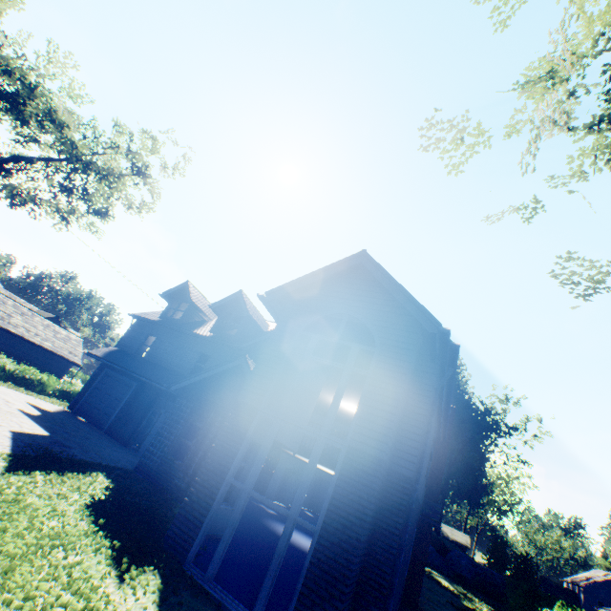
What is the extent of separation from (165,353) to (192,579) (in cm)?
1467

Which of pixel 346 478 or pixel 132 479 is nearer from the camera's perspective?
pixel 346 478

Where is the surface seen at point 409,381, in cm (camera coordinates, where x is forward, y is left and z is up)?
(789, -268, -196)

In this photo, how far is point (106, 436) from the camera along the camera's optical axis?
1622cm

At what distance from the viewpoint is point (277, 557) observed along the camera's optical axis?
20.0 feet

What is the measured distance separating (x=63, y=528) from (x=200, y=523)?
9.47ft

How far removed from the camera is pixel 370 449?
670 cm

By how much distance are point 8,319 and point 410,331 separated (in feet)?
106

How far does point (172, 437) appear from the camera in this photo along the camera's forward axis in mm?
12586

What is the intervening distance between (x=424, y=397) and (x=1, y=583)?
8.64m

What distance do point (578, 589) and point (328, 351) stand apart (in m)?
84.7

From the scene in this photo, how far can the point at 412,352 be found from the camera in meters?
7.66

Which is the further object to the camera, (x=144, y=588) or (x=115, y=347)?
(x=115, y=347)

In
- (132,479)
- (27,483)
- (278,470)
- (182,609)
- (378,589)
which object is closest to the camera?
(182,609)

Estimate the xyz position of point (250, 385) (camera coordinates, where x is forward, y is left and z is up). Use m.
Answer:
(8.60, 1.55, -2.24)

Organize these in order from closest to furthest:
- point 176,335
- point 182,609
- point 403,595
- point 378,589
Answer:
1. point 182,609
2. point 378,589
3. point 403,595
4. point 176,335

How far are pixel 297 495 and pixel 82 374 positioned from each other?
77.8 meters

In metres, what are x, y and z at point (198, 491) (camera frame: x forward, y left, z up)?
(7.36, 2.59, -4.47)

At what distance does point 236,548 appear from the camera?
914 centimetres

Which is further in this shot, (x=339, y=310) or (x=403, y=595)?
(x=403, y=595)

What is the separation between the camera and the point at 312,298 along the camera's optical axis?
9.72 m

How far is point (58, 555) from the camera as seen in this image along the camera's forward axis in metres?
5.82

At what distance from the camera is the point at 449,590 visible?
21797 mm
